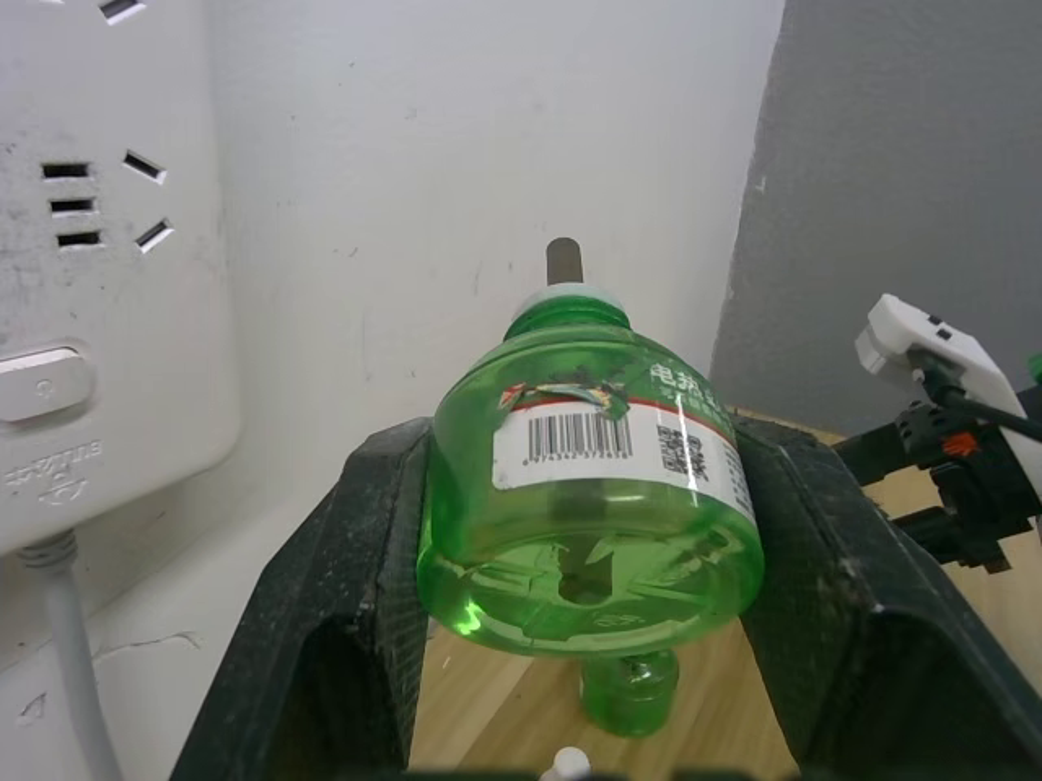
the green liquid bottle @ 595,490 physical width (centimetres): 4.5
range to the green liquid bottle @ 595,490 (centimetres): 6.4
